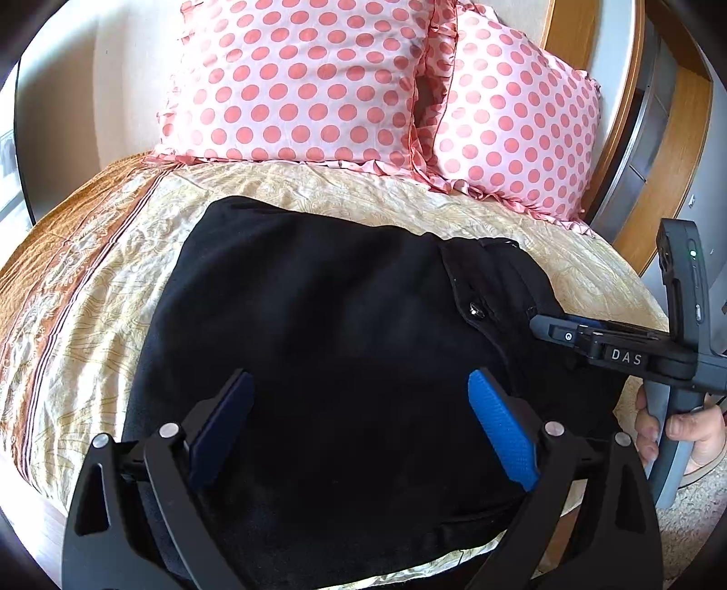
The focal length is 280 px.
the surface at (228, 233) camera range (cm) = 17.6
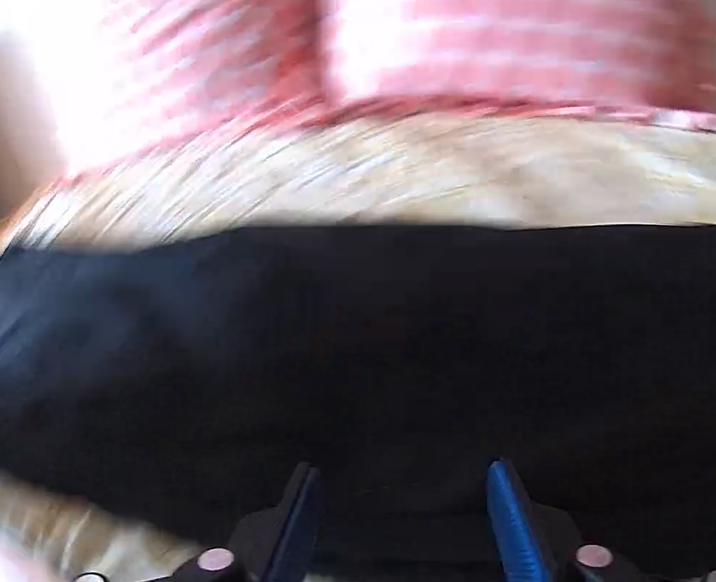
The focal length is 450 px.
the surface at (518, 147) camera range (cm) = 34.8
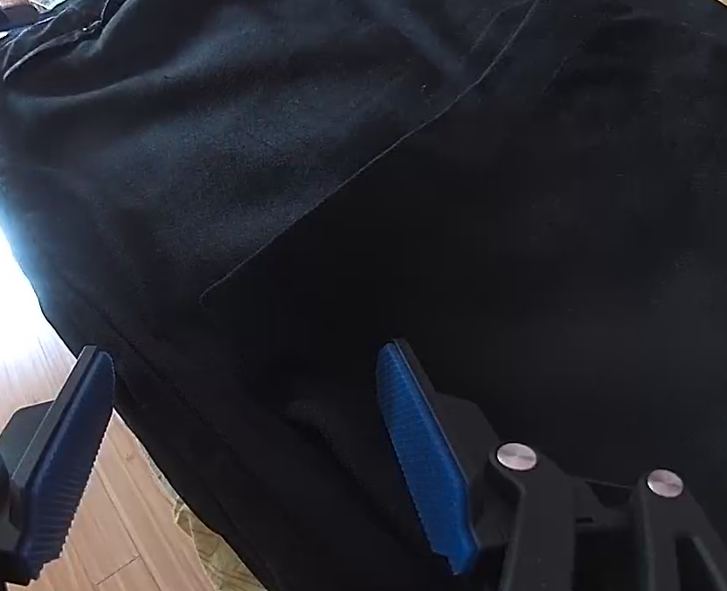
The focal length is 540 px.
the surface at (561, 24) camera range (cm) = 17.4
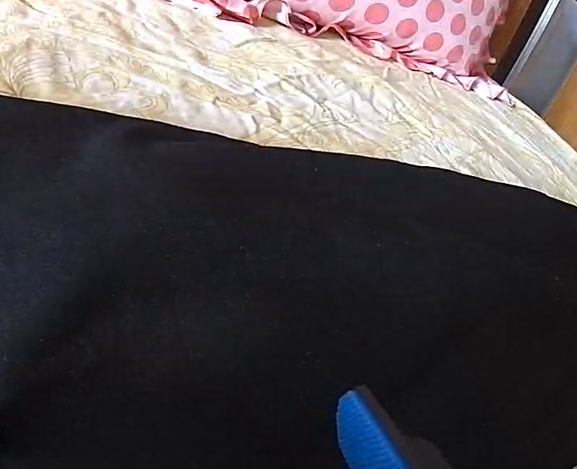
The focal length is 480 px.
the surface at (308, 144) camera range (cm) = 26.9
